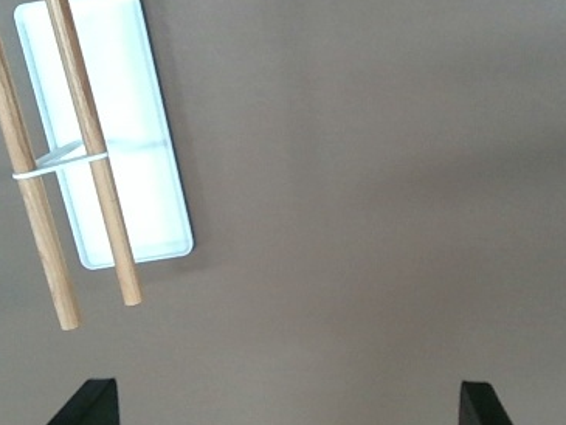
[request] How far from the camera would you say point (557, 346) is? No need to be exact.
[reply] ~0.59 metres
[request] Tell me the distance between point (478, 338) and point (134, 385). No need to be exact.
[reply] ~0.35 metres
[request] How far is point (134, 385) from me, looking through this camera? No need to be exact.
[reply] ~0.62 metres
[request] please estimate depth for point (425, 169)
No need to be exact.
[reply] ~0.54 metres
[request] Looking at this photo, would you say point (177, 413) is nearer to the camera than point (286, 51)? (Y/N)
[reply] N
[request] what depth is point (478, 338) at
No need to be exact.
[reply] ~0.59 metres
[request] What's the camera depth reading for point (400, 393)? No need to be exact.
[reply] ~0.61 metres
